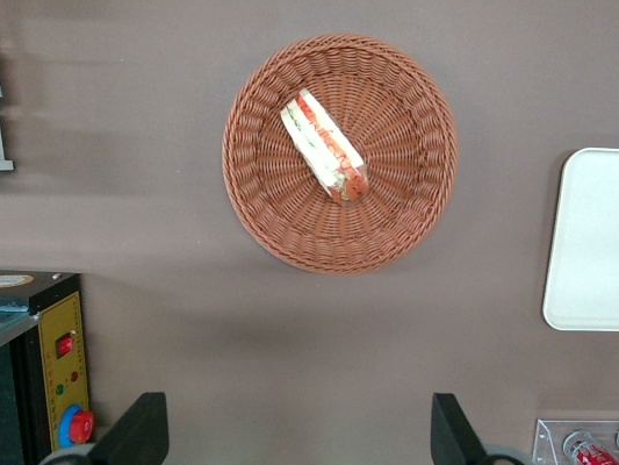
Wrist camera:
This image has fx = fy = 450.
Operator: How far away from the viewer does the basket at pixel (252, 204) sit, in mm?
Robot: 599
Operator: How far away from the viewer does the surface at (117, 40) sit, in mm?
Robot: 606
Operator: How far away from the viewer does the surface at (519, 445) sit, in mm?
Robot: 686
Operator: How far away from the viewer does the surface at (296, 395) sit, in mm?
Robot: 683
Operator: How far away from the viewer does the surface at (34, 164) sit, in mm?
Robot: 638
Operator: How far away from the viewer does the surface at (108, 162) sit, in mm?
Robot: 633
